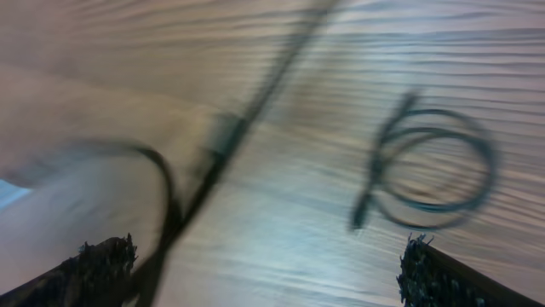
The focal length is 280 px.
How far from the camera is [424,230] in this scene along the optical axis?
0.881ft

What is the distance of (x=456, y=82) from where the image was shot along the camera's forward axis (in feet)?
0.758

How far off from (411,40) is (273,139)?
0.497 ft

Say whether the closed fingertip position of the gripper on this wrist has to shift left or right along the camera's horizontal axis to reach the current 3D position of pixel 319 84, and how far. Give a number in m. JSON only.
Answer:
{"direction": "right", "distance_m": 0.047}

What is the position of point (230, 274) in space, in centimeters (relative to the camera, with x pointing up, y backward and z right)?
(-15.2, -34.3, -4.9)

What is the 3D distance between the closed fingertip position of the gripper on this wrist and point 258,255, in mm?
246

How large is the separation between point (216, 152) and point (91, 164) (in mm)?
181

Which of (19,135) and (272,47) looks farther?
(19,135)

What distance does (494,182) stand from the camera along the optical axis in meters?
0.242

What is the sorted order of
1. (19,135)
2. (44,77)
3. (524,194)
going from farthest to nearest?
(19,135) → (44,77) → (524,194)

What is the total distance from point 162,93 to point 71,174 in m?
0.188

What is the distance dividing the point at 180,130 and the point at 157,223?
0.130 metres

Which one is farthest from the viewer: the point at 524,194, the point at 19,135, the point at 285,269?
the point at 19,135

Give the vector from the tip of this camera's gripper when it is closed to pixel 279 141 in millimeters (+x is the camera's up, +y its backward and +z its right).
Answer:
(45, -189, 10)

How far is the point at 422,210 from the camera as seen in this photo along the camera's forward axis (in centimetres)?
26.4

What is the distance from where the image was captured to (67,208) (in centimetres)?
38.8

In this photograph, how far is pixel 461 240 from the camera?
26.1 cm

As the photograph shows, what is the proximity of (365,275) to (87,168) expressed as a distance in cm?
36.7

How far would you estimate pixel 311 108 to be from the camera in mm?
268

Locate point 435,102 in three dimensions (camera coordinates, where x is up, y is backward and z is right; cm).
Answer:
(4.3, -23.9, 14.4)

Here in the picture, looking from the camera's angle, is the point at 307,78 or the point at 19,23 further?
the point at 19,23

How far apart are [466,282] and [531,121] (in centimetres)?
23.6

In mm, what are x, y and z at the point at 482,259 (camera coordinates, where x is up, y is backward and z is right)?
(-103, -261, 203)

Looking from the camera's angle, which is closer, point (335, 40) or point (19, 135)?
point (335, 40)

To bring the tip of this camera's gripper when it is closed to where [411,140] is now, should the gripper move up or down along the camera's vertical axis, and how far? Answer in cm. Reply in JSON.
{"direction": "up", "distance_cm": 4.6}

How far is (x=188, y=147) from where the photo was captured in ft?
1.027

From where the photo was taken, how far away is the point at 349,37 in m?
0.244
